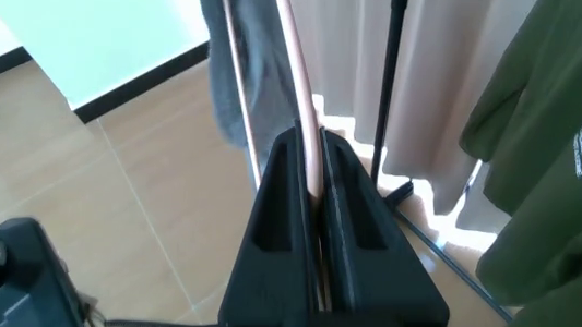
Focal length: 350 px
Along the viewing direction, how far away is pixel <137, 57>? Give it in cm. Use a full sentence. Pixel <137, 57> sits 167.0 centimetres from the camera.
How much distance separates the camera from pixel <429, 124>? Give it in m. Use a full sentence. The camera sees pixel <429, 124> at a depth of 0.926 metres.
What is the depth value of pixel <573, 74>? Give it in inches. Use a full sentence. Pixel <573, 74> is at a depth of 16.0 inches.
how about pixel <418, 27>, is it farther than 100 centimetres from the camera No.
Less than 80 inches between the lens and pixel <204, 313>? Yes.
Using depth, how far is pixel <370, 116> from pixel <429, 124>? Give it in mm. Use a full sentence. The segment joining pixel <370, 116> and pixel <429, 124> has a length of 214 millimetres.
